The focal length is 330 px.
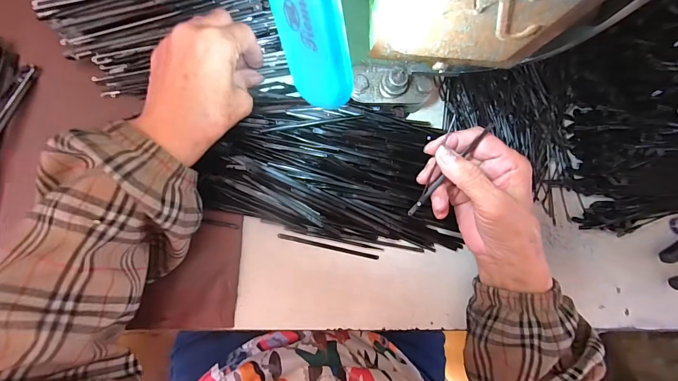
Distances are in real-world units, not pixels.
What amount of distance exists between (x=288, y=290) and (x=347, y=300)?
57mm

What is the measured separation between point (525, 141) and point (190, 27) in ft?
1.089

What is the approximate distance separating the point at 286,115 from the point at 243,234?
0.389 ft

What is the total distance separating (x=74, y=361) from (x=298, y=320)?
0.547 feet

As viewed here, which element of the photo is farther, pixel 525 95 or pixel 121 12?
pixel 525 95

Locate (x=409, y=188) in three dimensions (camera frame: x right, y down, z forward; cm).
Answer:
(6.8, -0.2, 31.7)

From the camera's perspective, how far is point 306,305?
0.313m

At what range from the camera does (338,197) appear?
1.011 ft

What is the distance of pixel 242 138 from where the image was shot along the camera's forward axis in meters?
0.300

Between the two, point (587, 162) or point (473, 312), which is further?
point (587, 162)

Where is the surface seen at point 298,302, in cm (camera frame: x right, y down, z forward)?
(-3.9, 10.7, 31.3)

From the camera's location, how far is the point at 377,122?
315 millimetres

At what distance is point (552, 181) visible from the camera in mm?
354

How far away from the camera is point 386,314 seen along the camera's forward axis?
1.047 feet

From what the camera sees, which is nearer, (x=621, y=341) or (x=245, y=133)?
(x=245, y=133)

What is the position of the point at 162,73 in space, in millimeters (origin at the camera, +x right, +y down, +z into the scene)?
(-132, -87, 244)

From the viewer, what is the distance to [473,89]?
1.137 feet

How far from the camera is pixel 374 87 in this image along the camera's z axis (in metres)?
0.304

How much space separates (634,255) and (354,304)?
31.4 centimetres

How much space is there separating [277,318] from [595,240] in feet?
1.134

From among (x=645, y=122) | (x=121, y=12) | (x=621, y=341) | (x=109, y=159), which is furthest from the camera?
(x=621, y=341)

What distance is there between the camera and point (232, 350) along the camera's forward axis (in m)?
0.389

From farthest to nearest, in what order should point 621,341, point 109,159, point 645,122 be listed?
point 621,341, point 645,122, point 109,159
